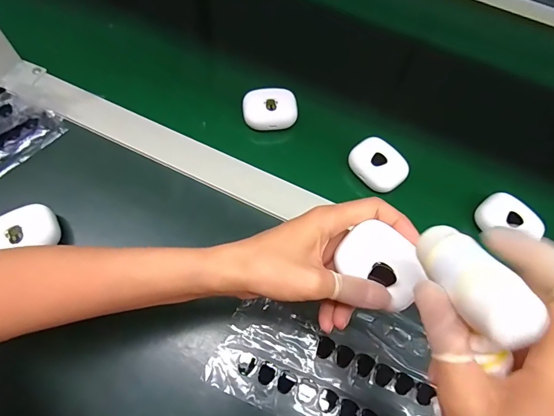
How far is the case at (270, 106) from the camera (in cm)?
40.6
